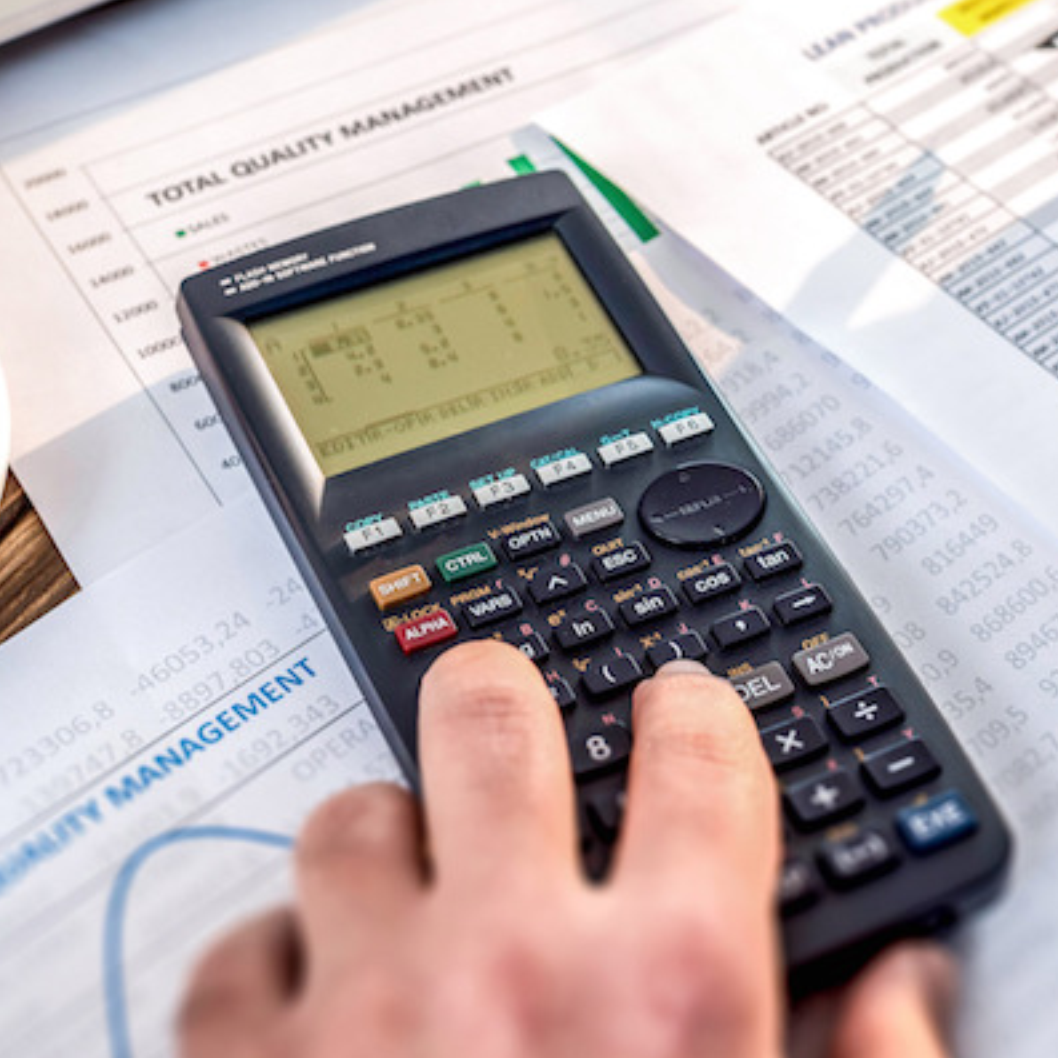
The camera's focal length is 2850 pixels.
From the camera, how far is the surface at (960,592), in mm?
About 499 mm
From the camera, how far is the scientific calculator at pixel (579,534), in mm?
About 490 mm
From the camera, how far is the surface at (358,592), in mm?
About 479 mm
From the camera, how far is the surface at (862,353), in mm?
About 529 mm
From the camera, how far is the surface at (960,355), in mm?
About 529 mm
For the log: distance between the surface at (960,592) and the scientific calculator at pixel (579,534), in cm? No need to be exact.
About 7 cm
